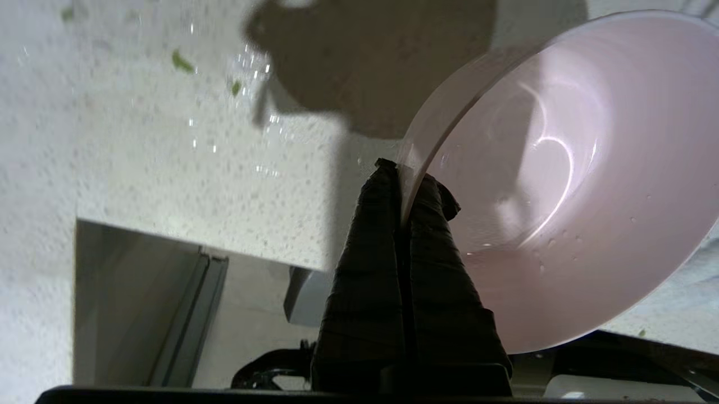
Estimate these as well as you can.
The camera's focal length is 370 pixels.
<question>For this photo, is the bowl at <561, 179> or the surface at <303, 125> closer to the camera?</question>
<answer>bowl at <561, 179></answer>
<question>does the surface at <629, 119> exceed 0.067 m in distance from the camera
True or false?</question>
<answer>true</answer>
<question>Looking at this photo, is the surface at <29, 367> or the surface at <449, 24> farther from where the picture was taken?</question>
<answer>surface at <29, 367></answer>
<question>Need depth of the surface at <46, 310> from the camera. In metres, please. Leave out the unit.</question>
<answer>0.276</answer>
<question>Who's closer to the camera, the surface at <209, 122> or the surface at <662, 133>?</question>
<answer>surface at <662, 133></answer>
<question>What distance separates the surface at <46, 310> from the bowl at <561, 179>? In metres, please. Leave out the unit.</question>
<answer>0.359</answer>
